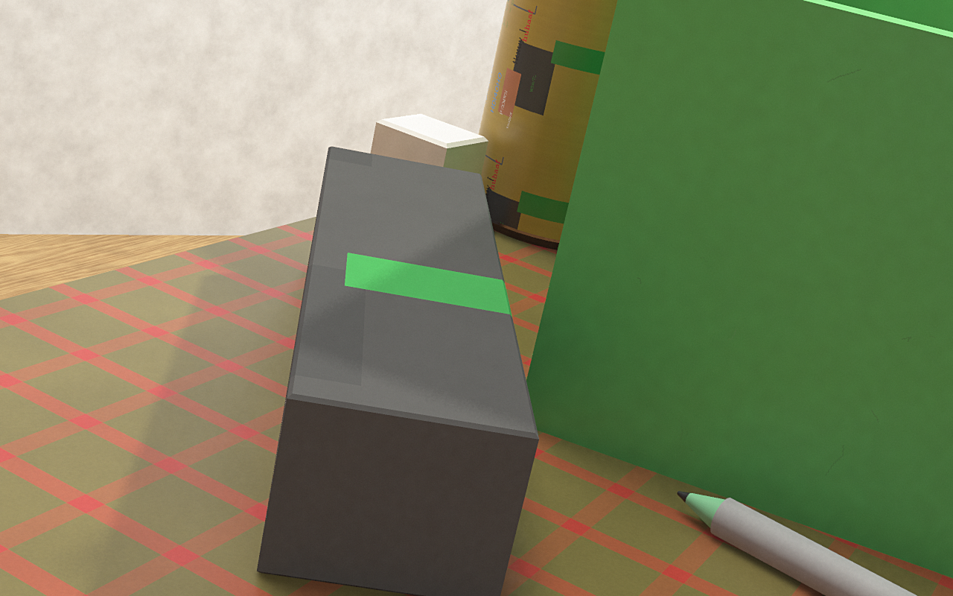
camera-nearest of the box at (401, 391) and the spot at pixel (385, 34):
the box at (401, 391)
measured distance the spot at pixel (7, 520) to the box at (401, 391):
8.0 cm
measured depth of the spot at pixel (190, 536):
27.6 cm
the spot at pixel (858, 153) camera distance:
31.0 cm
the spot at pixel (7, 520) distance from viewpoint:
26.8 cm
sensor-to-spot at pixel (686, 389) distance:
33.8 cm
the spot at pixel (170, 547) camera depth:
27.1 cm
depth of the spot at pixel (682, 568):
30.5 cm
